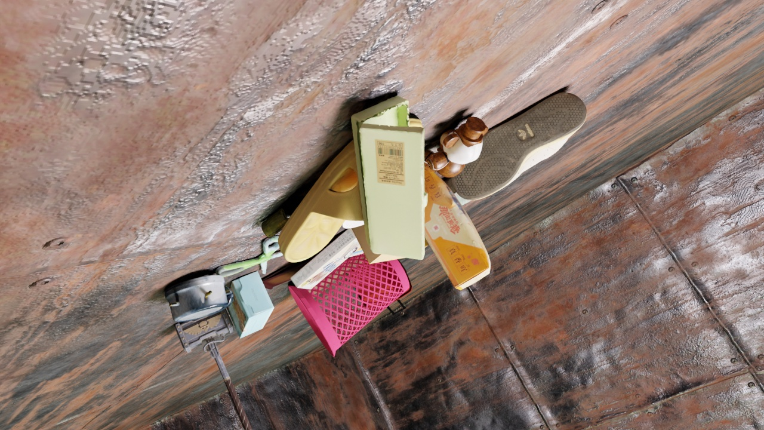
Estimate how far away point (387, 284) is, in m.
1.420
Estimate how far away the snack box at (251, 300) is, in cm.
101.9
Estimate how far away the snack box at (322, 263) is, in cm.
104.5
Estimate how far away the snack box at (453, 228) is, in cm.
92.7
